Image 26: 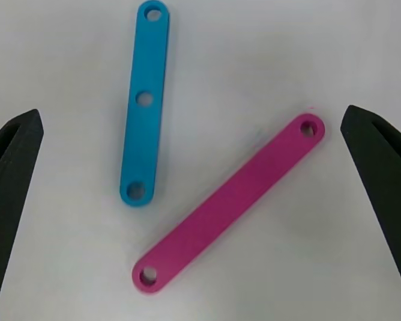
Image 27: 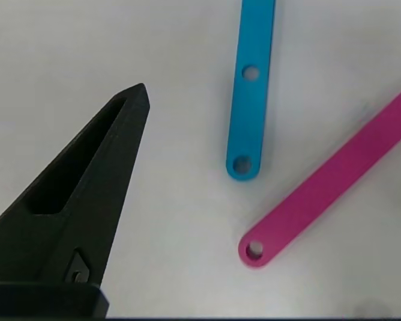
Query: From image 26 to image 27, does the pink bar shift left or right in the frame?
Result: right
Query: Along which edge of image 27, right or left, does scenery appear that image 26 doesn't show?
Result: left
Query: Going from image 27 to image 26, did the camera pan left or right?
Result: right
